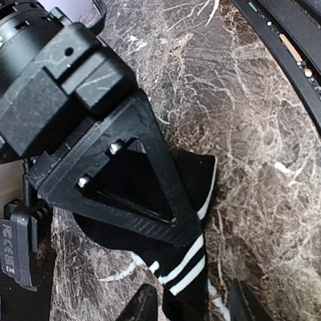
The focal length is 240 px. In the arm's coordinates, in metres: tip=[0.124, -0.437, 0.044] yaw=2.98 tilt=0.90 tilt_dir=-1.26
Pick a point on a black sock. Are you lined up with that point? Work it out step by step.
Black sock: at (183, 301)
Where the gripper would land if it went straight down: (224, 280)
Error right in the picture ≈ -0.020 m
Error up in the picture ≈ -0.011 m
Picture right, in the arm's axes = (cos(yaw), sin(yaw)) = (cos(2.98), sin(2.98)) = (-0.987, 0.161)
Picture up, in the arm's axes = (-sin(yaw), cos(yaw)) = (-0.161, -0.987)
Move = error right * picture right + error up * picture up = -0.020 * (-0.987, 0.161) + (-0.011) * (-0.161, -0.987) = (0.022, 0.008) m
Target = tip + move = (0.124, -0.437) + (0.022, 0.008) = (0.146, -0.429) m
Length of the move = sqrt(0.022^2 + 0.008^2) = 0.023 m
Lined up (within 0.02 m)? 0.023 >= 0.02, so no
